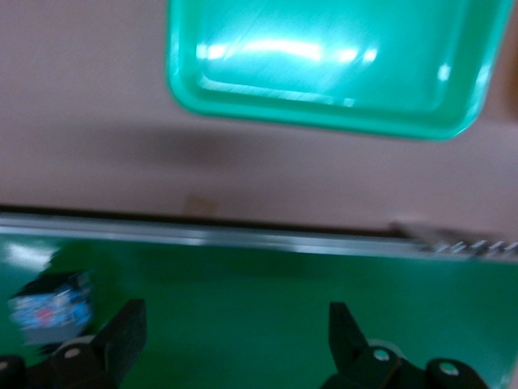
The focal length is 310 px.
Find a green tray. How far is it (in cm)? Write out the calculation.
Position in the image: (396, 68)
Edges: (166, 69), (491, 69)
Size in the image = 491 - 166 = 325 px
Actual size ≈ 25.6 cm
Depth = focal length * actual size / size in the image = 310 * 25.6 / 325 = 24.4 cm
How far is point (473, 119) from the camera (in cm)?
25.9
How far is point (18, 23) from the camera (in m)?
0.240
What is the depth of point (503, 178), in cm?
29.9
